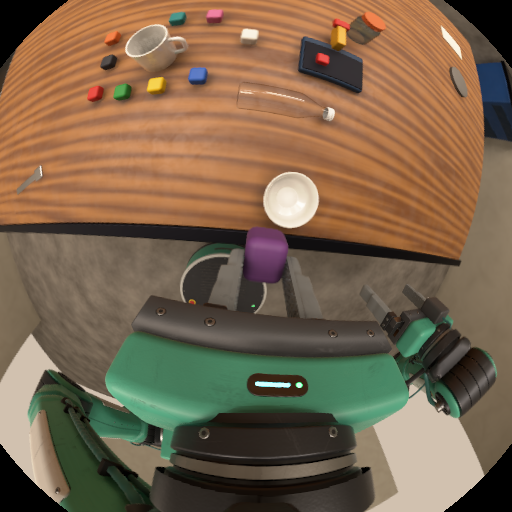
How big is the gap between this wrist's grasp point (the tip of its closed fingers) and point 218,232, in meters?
0.327

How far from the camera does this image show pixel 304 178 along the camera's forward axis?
0.398m

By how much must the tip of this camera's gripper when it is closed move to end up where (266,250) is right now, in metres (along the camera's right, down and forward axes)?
(0.001, -0.010, -0.022)

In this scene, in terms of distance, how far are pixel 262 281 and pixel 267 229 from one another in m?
0.045

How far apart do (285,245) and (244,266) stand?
3.7cm

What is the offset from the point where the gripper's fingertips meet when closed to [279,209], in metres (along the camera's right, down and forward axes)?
(0.051, -0.120, 0.294)

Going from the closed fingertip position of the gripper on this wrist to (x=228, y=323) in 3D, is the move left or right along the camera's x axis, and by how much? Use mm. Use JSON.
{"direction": "left", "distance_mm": 17}

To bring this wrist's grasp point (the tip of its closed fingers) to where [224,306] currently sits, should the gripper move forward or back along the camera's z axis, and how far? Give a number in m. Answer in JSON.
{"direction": "back", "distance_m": 0.074}

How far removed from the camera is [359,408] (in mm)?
41

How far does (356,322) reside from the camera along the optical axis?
0.257ft

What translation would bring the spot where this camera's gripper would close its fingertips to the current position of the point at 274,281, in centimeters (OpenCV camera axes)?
(0.9, 1.5, -0.9)

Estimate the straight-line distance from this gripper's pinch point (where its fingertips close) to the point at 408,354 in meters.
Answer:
0.224

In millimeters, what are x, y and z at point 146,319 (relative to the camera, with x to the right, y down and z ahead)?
(-42, 24, 63)

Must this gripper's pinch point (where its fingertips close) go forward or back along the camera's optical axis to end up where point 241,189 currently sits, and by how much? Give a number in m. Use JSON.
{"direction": "forward", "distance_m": 0.274}

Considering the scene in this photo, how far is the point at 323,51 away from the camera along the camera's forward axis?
0.256 metres

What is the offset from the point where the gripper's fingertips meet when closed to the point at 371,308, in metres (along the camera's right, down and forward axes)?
(0.164, 0.072, 0.075)

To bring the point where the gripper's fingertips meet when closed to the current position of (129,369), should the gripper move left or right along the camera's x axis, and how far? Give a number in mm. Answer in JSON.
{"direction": "left", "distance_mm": 45}

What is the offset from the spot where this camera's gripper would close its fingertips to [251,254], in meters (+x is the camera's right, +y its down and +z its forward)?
(-0.010, -0.007, -0.020)

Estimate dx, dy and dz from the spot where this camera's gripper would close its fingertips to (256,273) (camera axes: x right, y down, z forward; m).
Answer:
(-0.006, 0.008, -0.014)

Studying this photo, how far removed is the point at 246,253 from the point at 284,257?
3.0 centimetres
